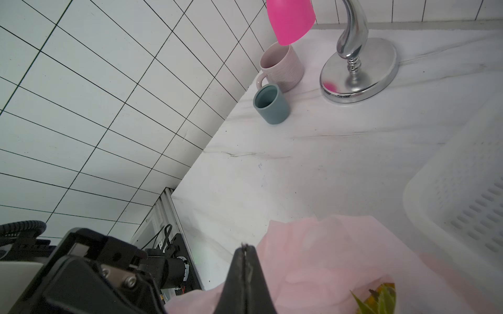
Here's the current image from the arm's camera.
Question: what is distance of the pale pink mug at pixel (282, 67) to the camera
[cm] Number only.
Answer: 44.3

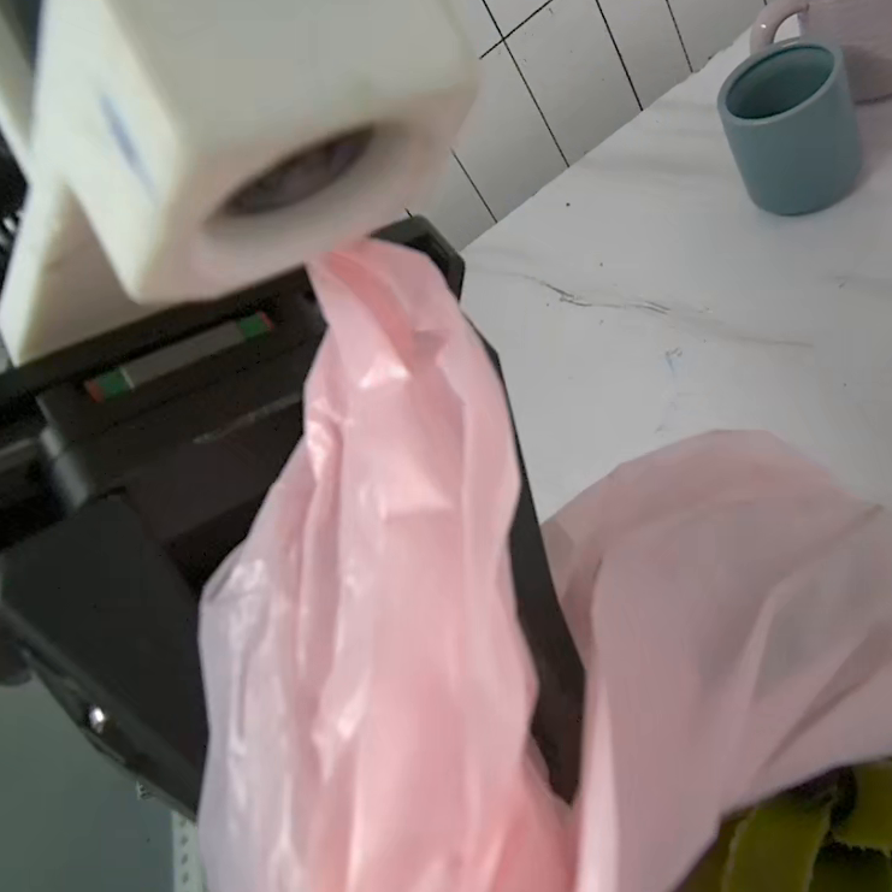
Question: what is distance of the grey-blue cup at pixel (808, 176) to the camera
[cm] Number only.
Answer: 49.4

